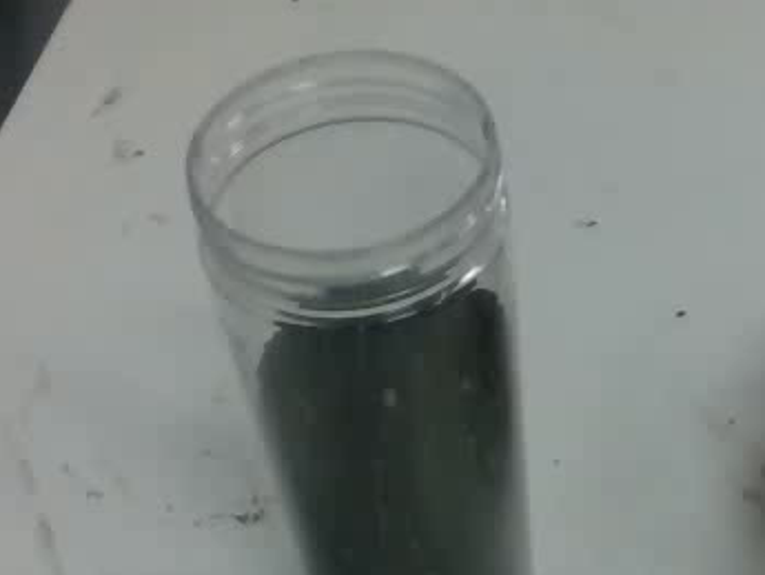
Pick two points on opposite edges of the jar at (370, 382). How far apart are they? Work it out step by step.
Physical size: about 5.9 cm
Edges: (252, 404), (514, 357)
Size in the image = sqrt((514 - 252)^2 + (404 - 357)^2) = 266 px
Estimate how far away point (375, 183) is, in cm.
25.9
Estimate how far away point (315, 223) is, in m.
0.256
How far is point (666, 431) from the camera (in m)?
0.442
